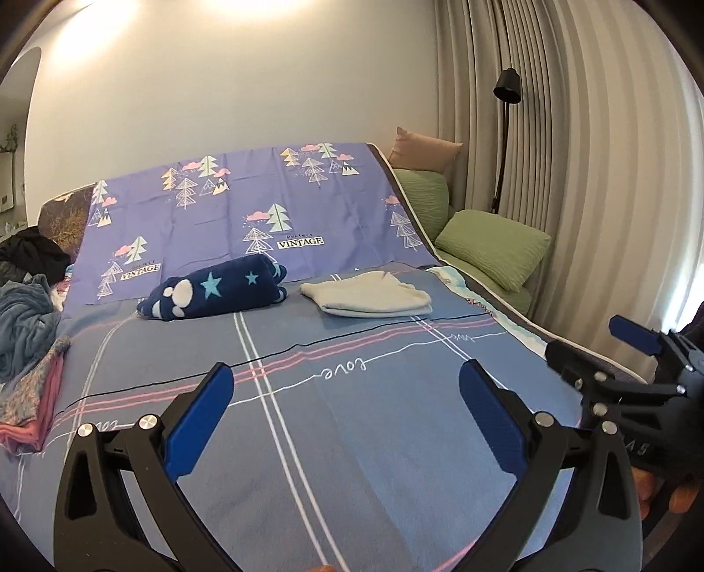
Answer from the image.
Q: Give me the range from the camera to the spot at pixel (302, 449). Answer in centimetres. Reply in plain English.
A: That's 24.0 centimetres.
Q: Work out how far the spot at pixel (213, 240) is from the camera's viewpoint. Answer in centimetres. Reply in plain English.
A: The depth is 85.3 centimetres.
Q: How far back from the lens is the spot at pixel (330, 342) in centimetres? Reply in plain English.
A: Around 41.7 centimetres.
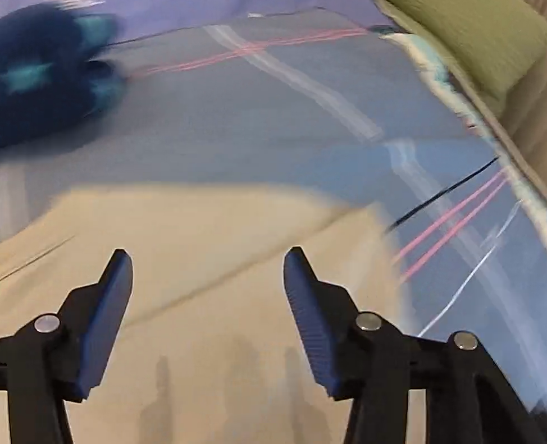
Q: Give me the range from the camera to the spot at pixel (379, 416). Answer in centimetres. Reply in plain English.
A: That's 5.6 centimetres.
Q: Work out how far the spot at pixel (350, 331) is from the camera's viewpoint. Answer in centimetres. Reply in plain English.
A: The depth is 8.2 centimetres.
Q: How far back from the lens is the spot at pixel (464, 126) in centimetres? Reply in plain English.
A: Around 43.2 centimetres.
